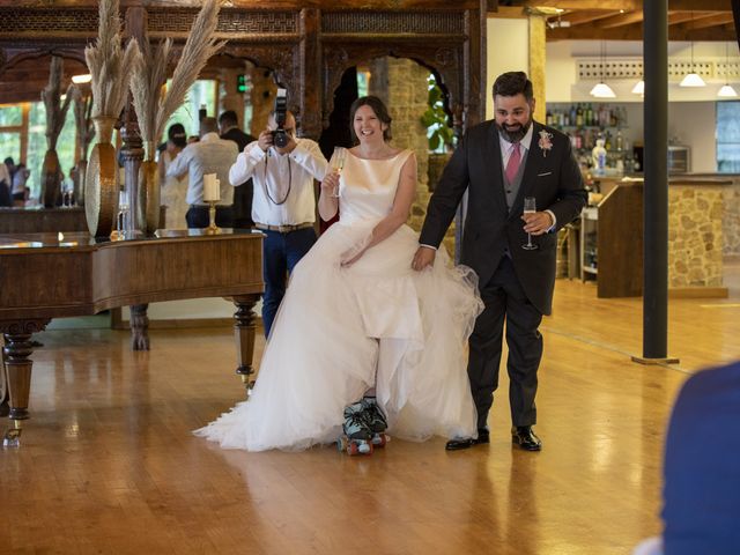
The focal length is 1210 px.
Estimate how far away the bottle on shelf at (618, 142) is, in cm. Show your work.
Edge pixels: (618, 128), (618, 153)
Physical size ≈ 37.0 cm
Size in the image = 153 - 128 = 25 px
Depth = focal length · physical size / size in the image = 1210 · 37.0 / 25 = 1790.8 cm
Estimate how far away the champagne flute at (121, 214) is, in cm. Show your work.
Edge pixels: (124, 191), (120, 238)
Physical size ≈ 27.3 cm
Size in the image = √((124 - 120)² + (238 - 191)²) = 47 px
Depth = focal length · physical size / size in the image = 1210 · 27.3 / 47 = 702.8 cm
